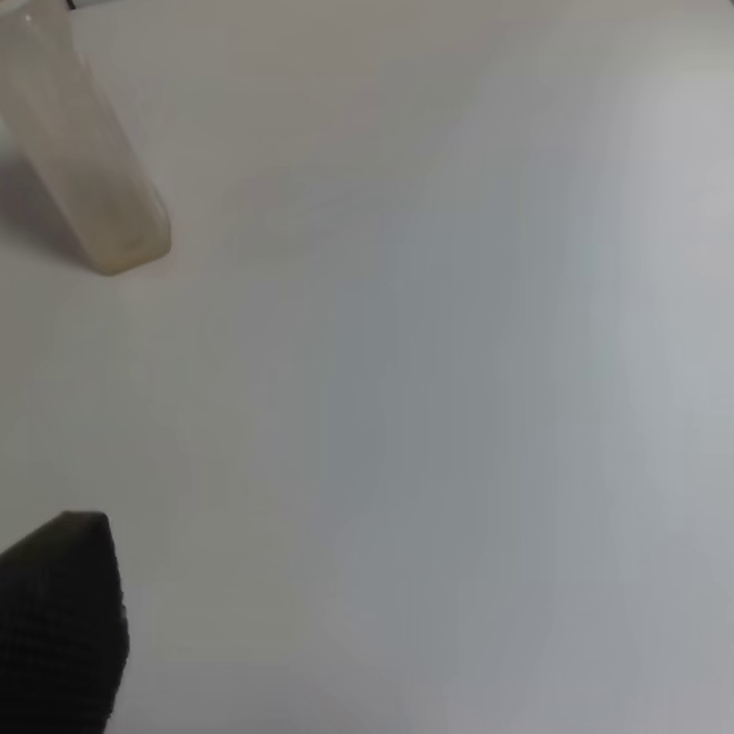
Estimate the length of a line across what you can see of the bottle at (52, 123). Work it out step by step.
True span: about 4.3 cm
Edges: (18, 140), (106, 97)
Span in pixels = sqrt((106 - 18)^2 + (140 - 97)^2) = 98 px
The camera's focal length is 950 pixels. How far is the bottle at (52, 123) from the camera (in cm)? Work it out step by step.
Distance from the camera = focal length * true span / span in pixels = 950 * 4.3 / 98 = 41.7 cm
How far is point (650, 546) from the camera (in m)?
0.36
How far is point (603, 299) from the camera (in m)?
0.44
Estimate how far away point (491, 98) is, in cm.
54.5
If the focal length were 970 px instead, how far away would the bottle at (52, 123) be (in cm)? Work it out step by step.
Distance from the camera = focal length * true span / span in pixels = 970 * 4.3 / 98 = 42.6 cm
